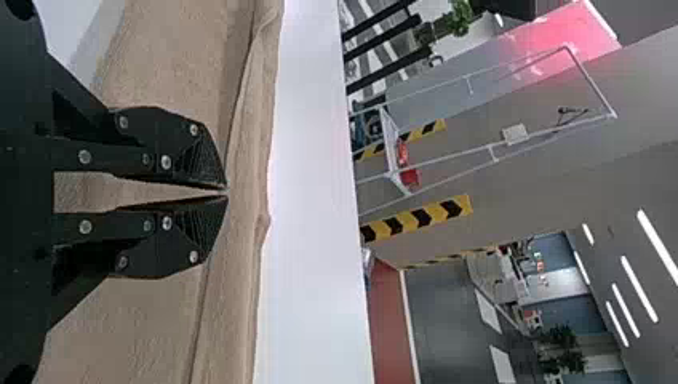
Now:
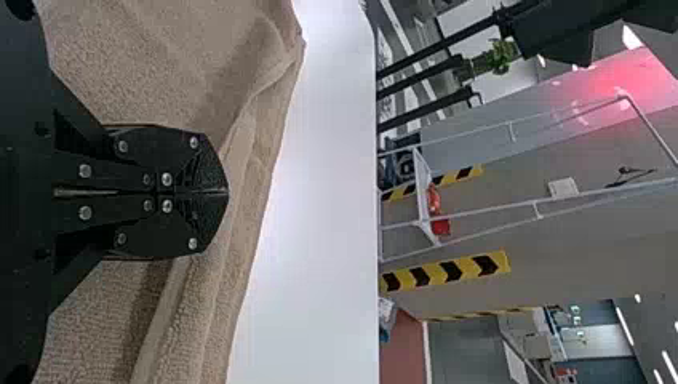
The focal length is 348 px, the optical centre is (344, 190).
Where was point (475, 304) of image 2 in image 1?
[444, 249]
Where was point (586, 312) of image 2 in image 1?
[547, 258]
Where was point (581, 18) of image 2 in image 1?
out of view
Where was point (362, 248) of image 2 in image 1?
[342, 151]
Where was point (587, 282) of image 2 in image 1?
[539, 216]
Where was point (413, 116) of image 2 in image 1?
[377, 76]
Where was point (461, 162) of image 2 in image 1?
[425, 118]
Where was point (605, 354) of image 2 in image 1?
[565, 294]
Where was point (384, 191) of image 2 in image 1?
[355, 151]
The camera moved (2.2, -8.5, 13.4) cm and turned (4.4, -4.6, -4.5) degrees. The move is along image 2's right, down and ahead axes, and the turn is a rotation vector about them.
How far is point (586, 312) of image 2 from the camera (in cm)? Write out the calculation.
Same point in image 1: (547, 258)
Lens distortion: small
Without the rotation = (547, 258) rotated by (-4.4, 4.6, 4.5) degrees = (584, 309)
Parallax in y = 309 - 312 = -3 px, too small to triangulate
Depth ≈ 1173.0 cm
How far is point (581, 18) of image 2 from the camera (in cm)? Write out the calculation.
Same point in image 1: out of view, so can't triangulate
Depth ≈ 161.4 cm
